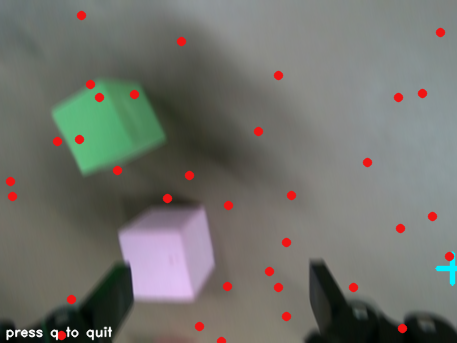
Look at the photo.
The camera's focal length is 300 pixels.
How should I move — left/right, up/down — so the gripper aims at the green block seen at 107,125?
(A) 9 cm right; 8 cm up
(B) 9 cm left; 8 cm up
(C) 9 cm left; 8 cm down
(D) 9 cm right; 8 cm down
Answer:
B
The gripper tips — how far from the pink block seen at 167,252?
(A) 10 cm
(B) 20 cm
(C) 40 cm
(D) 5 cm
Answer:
A
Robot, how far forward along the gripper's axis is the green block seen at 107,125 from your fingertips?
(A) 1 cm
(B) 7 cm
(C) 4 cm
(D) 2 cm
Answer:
B
